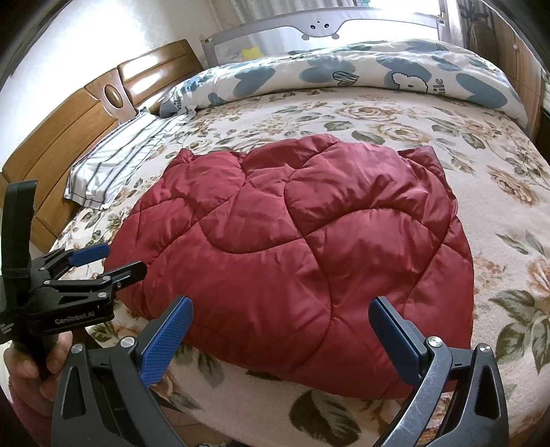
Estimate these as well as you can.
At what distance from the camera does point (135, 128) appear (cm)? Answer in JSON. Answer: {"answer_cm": 78.2}
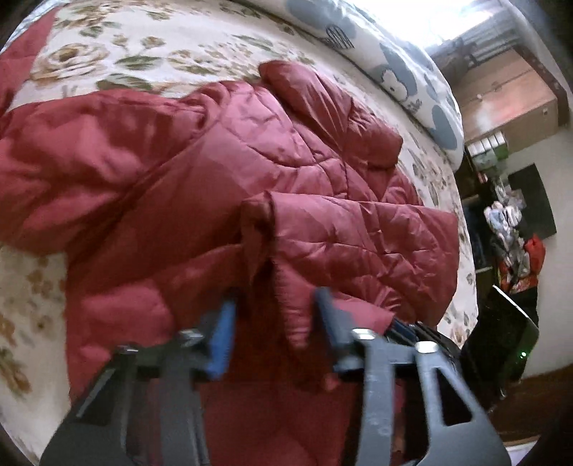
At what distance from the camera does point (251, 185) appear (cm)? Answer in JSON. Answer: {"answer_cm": 13.2}
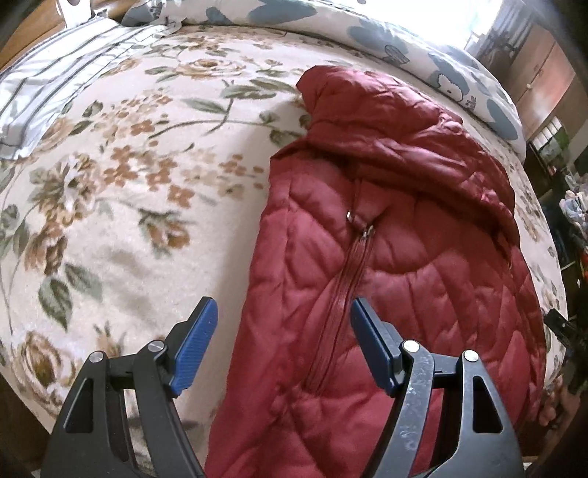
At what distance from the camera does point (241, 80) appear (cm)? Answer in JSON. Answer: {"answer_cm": 30.3}
